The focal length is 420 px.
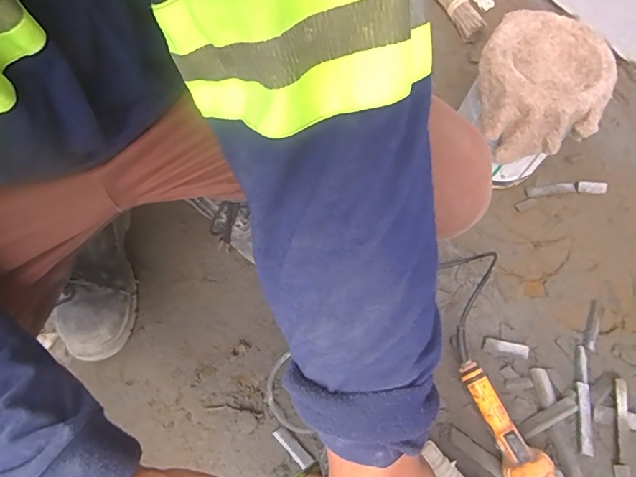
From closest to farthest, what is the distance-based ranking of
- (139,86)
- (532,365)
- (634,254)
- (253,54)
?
1. (253,54)
2. (139,86)
3. (532,365)
4. (634,254)

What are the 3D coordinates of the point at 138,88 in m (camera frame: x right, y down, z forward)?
(-0.139, -0.115, 0.333)

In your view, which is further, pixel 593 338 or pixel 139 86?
pixel 593 338

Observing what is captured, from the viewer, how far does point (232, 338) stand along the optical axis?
0.63m

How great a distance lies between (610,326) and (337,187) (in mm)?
710

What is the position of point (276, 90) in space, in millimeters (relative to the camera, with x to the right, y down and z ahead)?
(-14, -48, 142)

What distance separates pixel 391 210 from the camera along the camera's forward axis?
0.16 metres

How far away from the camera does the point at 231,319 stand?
64.5 cm

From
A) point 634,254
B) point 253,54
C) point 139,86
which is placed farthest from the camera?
point 634,254

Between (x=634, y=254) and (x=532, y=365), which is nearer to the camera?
(x=532, y=365)

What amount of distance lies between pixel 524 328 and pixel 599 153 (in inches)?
14.99

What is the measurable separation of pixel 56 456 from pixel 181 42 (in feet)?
0.85

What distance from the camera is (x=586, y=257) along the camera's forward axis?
2.332 ft

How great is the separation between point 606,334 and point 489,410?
0.27m

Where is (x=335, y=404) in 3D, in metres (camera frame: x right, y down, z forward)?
(0.008, 0.080, 0.198)

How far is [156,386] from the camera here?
60.0 centimetres

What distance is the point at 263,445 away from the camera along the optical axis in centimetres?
57.6

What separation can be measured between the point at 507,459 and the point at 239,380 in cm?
37.6

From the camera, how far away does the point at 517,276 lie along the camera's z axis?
68.4cm

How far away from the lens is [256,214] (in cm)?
18.1

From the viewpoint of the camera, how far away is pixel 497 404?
548 mm

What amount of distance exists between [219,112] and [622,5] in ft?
3.34

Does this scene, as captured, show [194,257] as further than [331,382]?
Yes
